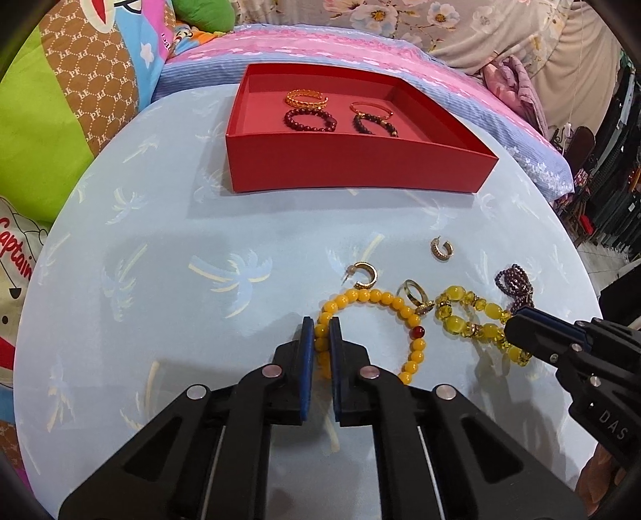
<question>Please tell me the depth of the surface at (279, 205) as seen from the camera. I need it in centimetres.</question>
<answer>17.1</answer>
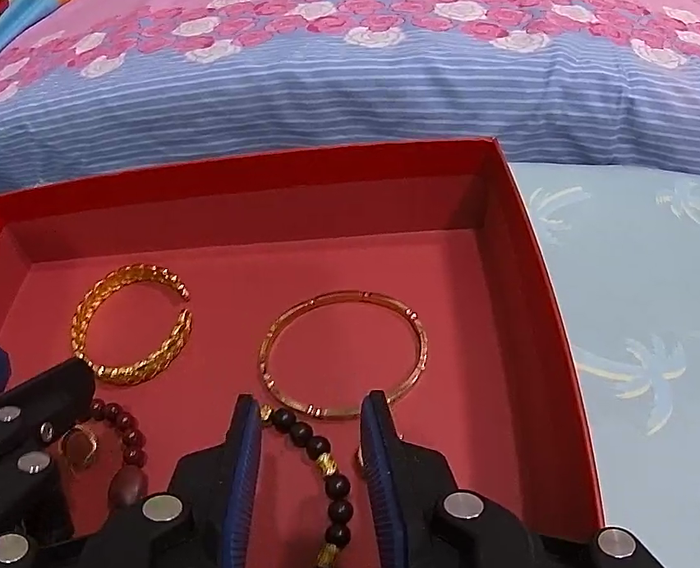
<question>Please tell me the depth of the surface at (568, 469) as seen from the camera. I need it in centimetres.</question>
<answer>11.4</answer>
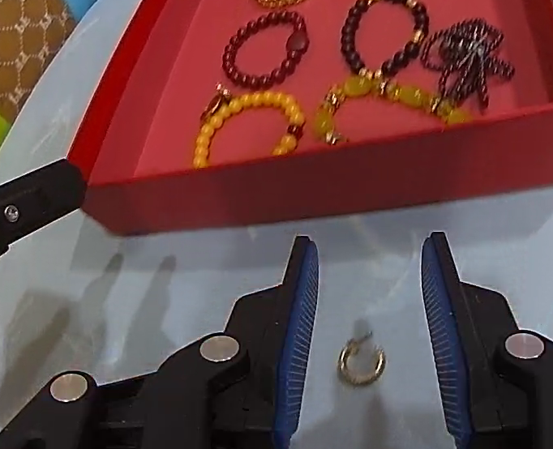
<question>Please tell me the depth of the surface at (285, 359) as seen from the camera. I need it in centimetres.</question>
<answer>8.5</answer>
